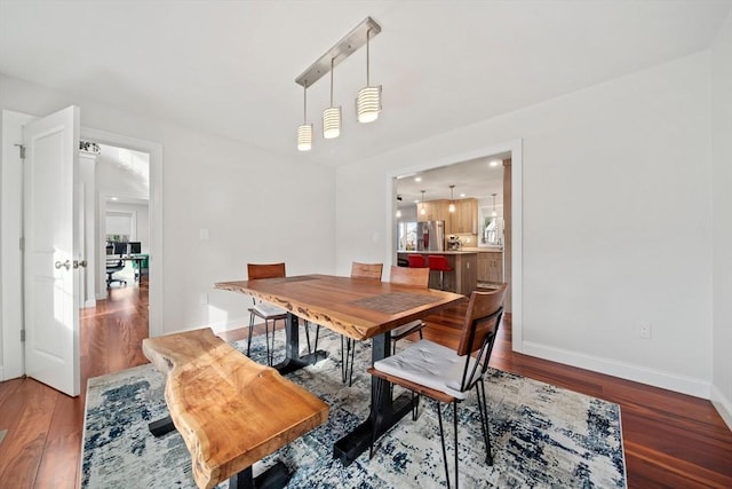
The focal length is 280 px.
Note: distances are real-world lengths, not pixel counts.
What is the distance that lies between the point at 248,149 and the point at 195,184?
832 millimetres

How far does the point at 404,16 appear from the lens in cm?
161

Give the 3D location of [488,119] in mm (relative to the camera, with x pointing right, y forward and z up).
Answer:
(1261, 2912, 1279)

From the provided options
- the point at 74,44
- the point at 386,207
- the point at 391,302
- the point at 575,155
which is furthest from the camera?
the point at 386,207

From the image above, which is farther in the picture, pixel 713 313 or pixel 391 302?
pixel 713 313

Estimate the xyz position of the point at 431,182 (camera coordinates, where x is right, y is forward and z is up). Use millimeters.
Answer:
(1444, 6234, 1356)

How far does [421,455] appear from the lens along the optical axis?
1.40 metres

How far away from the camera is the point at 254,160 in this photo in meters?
3.73

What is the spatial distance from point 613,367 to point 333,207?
3863 millimetres

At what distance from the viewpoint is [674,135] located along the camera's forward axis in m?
2.03

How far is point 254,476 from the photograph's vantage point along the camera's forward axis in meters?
1.27

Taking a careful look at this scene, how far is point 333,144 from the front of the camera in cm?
372

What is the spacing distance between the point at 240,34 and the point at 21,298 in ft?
8.66

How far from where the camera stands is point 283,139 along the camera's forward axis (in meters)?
3.47

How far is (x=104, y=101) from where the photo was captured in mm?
2572

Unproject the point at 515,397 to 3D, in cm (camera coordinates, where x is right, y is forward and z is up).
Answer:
(100, 190, -102)

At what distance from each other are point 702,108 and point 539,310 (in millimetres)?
1823

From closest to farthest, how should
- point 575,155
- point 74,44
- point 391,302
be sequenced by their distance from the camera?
point 391,302
point 74,44
point 575,155

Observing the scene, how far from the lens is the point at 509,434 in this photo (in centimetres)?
154

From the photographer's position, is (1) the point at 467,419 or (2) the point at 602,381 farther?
(2) the point at 602,381

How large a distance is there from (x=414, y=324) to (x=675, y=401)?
1770mm

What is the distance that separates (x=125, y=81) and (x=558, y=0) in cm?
302
